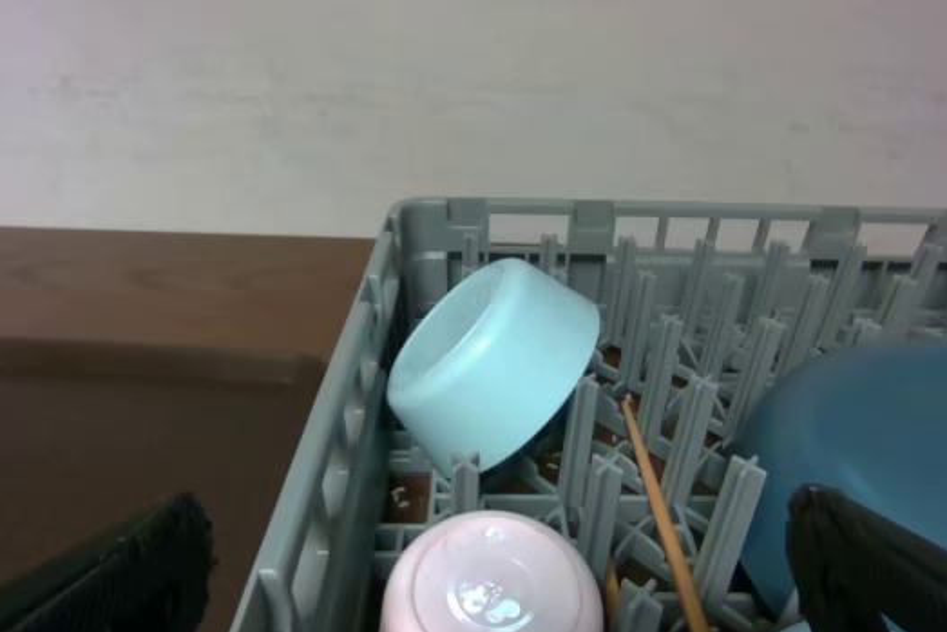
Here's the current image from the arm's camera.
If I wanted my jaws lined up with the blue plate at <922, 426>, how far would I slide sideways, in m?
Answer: 0.169 m right
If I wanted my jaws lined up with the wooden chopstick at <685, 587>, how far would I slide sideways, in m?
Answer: 0.084 m right
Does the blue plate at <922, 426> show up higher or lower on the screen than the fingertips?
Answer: Higher
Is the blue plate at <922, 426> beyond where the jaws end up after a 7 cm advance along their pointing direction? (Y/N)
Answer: Y
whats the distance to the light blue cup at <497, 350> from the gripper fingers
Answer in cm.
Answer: About 15.8 cm
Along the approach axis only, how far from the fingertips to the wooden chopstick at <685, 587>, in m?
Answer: About 0.108 m
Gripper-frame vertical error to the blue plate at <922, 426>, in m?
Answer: 0.059 m down
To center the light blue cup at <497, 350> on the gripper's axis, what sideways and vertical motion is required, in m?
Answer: 0.004 m right, 0.043 m down
